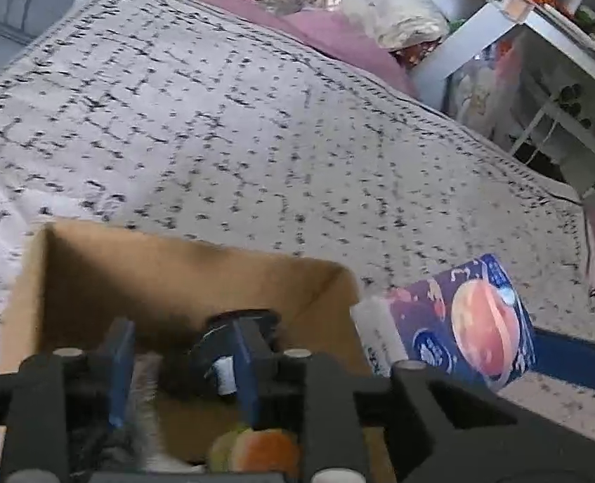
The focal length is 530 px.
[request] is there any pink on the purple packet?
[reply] yes, there is
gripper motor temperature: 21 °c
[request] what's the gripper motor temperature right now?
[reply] the gripper motor is at 21 °c.
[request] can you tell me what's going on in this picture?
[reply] a gripper is over an open cardboard box with a few things inside, and a purple and pink packet is by the box's right edge, all on a pale patterned cloth.
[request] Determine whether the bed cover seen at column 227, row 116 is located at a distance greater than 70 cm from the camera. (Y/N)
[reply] N.
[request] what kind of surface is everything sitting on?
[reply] it's all on a pale patterned cloth with small dark marks, like a bed cover.
